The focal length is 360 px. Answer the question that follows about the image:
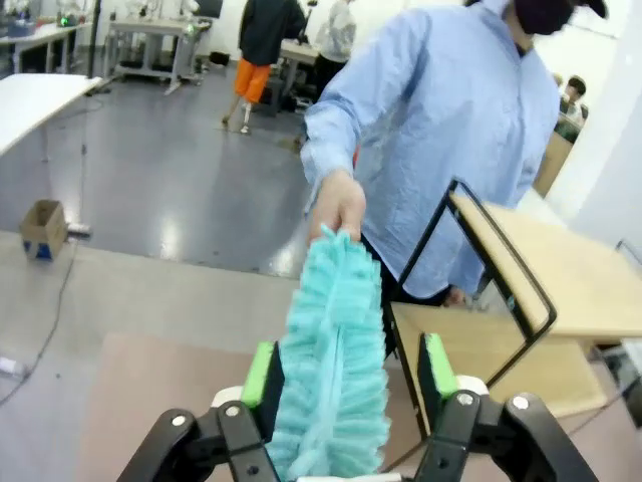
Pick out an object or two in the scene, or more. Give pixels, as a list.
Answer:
- teal duster (332, 357)

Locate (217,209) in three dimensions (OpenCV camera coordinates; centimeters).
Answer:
(-69.1, -24.8, 234.3)

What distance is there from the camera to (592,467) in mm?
502

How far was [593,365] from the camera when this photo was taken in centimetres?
75.4

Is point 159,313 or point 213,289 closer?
point 159,313

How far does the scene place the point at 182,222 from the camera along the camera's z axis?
7.037ft

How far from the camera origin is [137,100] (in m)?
3.498

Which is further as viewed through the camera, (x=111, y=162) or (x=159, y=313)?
(x=111, y=162)

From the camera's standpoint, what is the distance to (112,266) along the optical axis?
1701 mm

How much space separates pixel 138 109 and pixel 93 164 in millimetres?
1255

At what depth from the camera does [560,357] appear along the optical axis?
503 mm

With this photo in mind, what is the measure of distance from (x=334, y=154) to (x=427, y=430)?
0.376 meters

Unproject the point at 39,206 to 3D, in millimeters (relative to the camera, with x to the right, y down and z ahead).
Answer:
(-1541, -220, 1560)

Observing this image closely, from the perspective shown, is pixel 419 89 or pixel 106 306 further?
pixel 106 306

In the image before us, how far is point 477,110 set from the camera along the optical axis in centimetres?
60.2

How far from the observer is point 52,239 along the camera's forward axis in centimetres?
153.9

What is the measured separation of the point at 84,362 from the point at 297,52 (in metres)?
3.617

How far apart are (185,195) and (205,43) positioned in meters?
4.255
